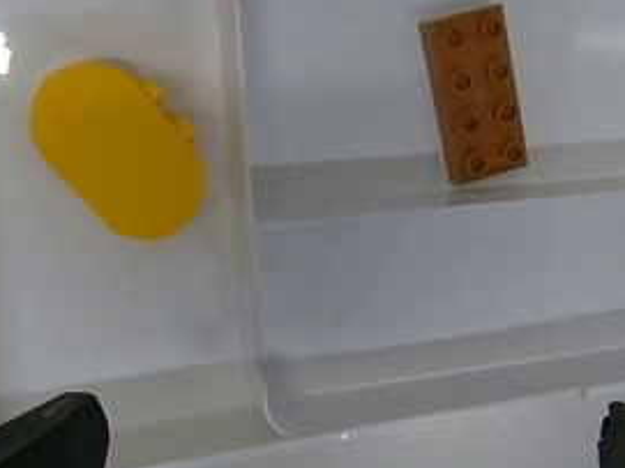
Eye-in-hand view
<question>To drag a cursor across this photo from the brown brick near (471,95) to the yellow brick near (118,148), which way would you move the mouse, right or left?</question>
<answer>left</answer>
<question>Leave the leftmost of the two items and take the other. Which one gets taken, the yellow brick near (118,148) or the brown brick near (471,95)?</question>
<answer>the brown brick</answer>
